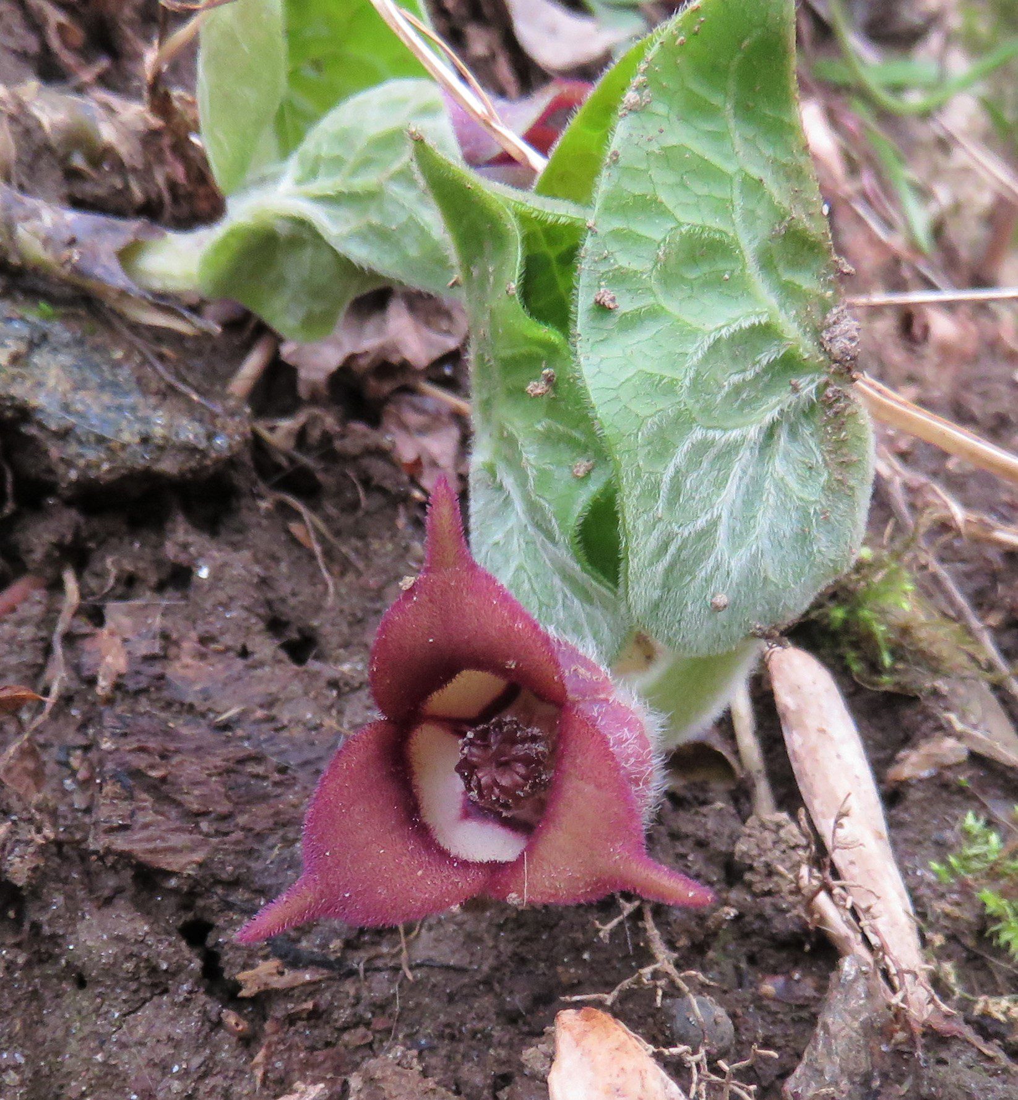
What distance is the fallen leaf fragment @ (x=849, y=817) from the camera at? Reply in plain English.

139 millimetres, roughly.

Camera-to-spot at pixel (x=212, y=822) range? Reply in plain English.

Roughly 133 millimetres.

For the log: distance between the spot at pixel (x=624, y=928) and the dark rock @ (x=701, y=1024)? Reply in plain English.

About 11 millimetres, straight-line.

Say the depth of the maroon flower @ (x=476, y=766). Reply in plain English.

The depth is 130 millimetres.

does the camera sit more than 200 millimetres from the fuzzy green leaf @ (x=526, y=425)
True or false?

false

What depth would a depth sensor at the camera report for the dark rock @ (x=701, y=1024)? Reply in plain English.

I'd say 127 millimetres.

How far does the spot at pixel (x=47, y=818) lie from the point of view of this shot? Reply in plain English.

Maybe 131 millimetres.

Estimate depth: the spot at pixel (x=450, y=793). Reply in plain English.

Depth: 132 millimetres.

